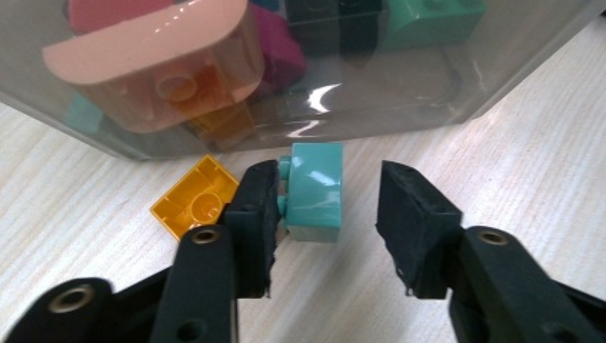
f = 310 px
Q: quick q: the yellow brick at [195, 197] farther from cam than the spot at [213, 237]? Yes or no?
A: yes
Q: the spot at [70, 139] or the spot at [572, 213] nearer to camera
Reply in plain English.
A: Pretty sure it's the spot at [572, 213].
Q: what depth is the mint brick at [430, 19] at
(in inches) Reply in plain English.
A: 3.1 inches.
Q: Estimate the camera's range to the teal brick at [312, 193]. (in inches) Reply in plain English.
A: I'd estimate 4.3 inches.
Q: Order the spot at [419, 312] and the spot at [62, 176] by distance to the camera: which is closest? Reply in plain English.
A: The spot at [419, 312], by the look of it.
